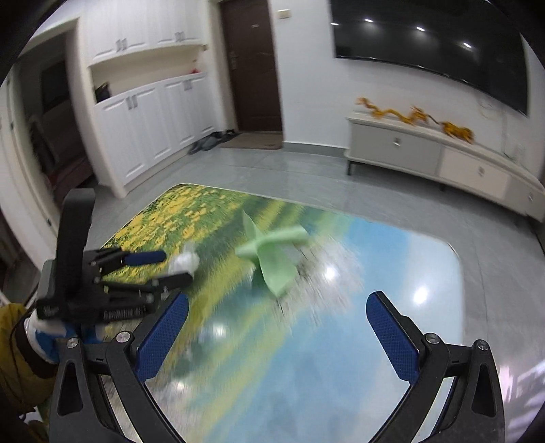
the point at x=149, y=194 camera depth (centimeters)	151.7
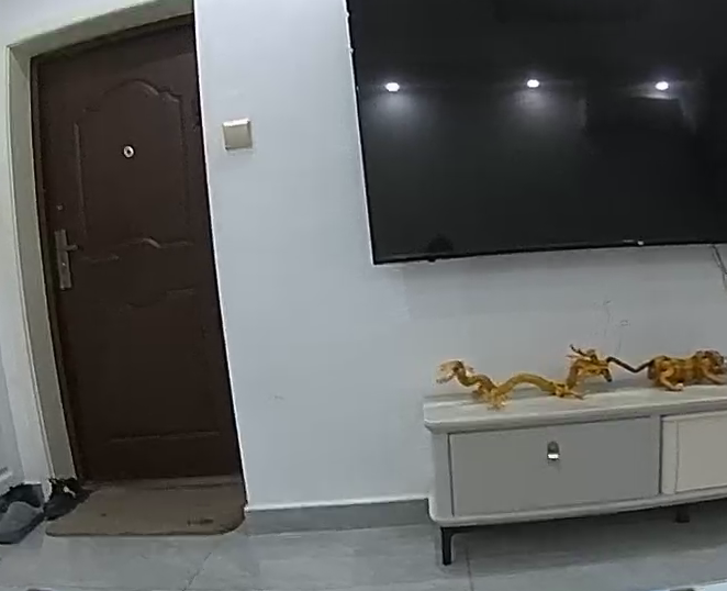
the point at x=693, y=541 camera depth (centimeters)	162.4
